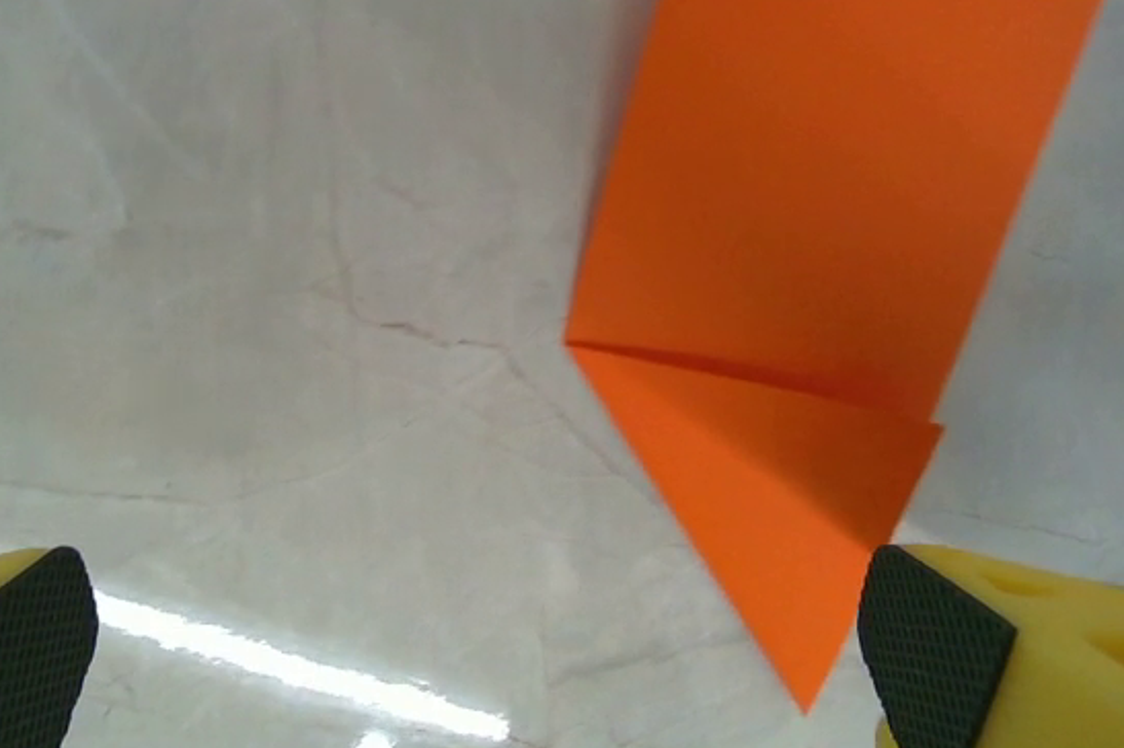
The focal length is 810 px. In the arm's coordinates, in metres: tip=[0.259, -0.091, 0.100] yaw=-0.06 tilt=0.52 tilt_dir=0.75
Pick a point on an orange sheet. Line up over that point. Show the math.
Orange sheet: pixel (851, 85)
Spot straight below the gripper: (323, 420)
Offset right in the image ≈ 0.133 m
Offset up in the image ≈ 0.075 m
Image right, in the arm's axes = (cos(yaw), sin(yaw)) = (cos(-0.06), sin(-0.06)) = (0.998, -0.060)
Image up, in the arm's axes = (-sin(yaw), cos(yaw)) = (0.060, 0.998)
Move = offset right × image right + offset up × image up = 0.133 × (0.998, -0.060) + 0.075 × (0.060, 0.998) = (0.137, 0.067) m
Goal = tip + move = (0.259, -0.091) + (0.137, 0.067) = (0.396, -0.024) m
Length of the move = √(0.137² + 0.067²) = 0.153 m
Already lined up (within 0.02 m)? 0.153 ≥ 0.02, so no
